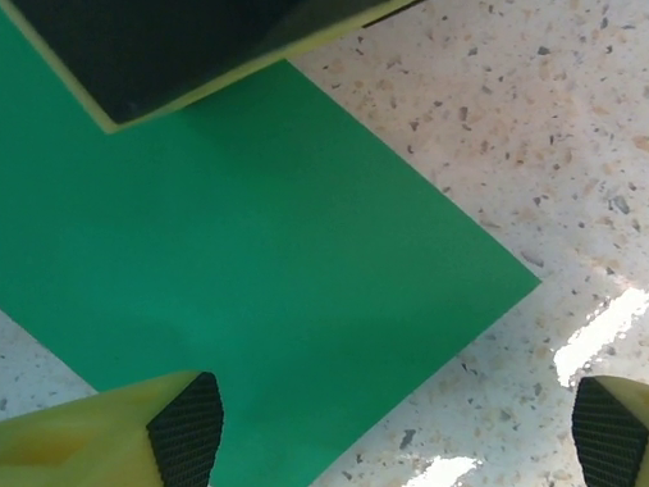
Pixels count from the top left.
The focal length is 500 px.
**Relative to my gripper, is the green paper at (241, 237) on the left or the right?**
Left!

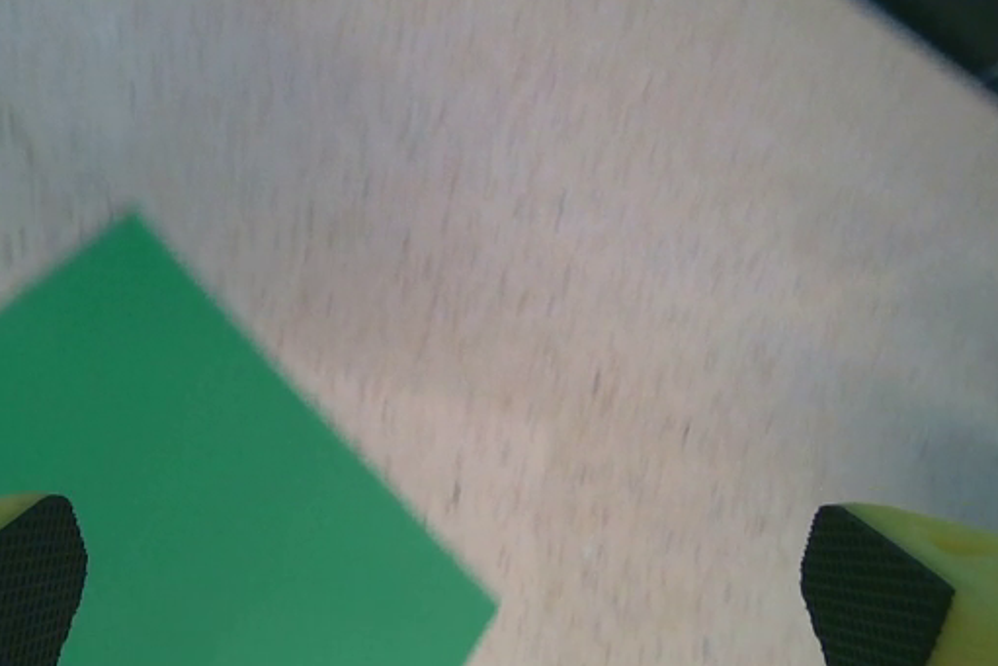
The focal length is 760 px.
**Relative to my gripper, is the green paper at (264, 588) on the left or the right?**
Left!

